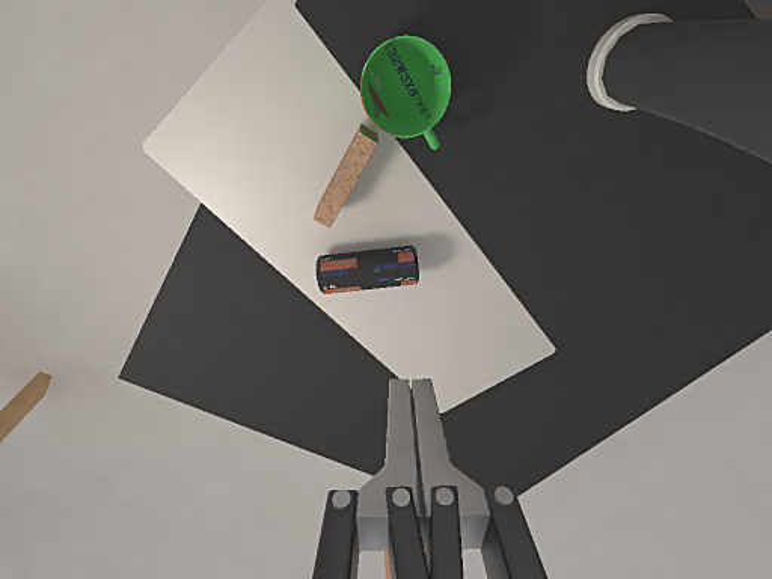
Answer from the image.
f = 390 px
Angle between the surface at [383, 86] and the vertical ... 90 degrees
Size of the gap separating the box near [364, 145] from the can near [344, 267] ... 5.0 cm
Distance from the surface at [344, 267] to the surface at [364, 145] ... 15.6 cm
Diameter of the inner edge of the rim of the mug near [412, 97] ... 8.4 cm
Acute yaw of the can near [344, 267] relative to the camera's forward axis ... 86 degrees
